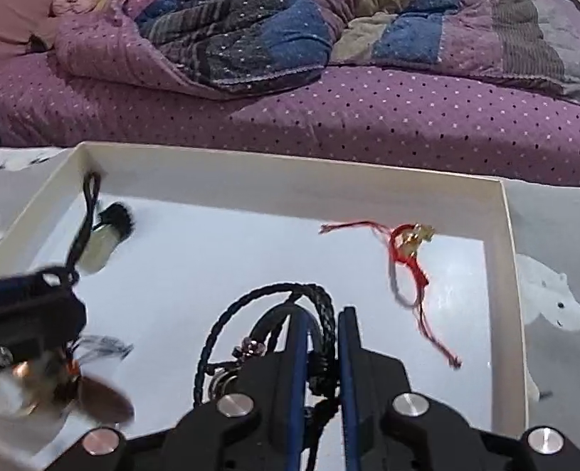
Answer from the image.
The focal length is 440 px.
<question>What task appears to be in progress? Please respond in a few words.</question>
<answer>Picking up or placing a braided black cord</answer>
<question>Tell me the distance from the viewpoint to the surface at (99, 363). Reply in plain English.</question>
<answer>Close to 23.4 cm.</answer>
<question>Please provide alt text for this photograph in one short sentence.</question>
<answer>Dark gripper fingers are positioned over a shallow white tray holding a braided black cord, a red string and other small items.</answer>
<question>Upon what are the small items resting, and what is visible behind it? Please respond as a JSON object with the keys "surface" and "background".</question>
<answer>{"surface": "shallow white tray", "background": "patchwork quilt and purple dotted fabric"}</answer>
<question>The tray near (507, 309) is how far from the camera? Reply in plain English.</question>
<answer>I'd say 21.5 cm.</answer>
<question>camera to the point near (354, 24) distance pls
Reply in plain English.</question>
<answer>It's 107.0 cm away.</answer>
